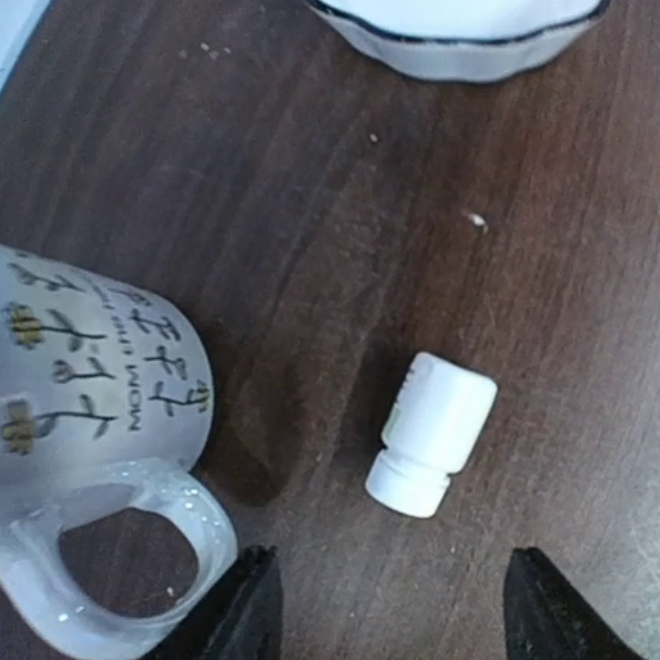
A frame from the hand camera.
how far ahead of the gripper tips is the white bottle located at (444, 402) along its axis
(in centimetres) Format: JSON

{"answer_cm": 6.9}

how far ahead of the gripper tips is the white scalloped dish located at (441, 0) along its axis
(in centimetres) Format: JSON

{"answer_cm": 17.2}

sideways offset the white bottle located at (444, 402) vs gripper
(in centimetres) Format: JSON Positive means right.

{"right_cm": 1.5}

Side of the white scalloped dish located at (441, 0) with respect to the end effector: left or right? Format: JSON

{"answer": "right"}

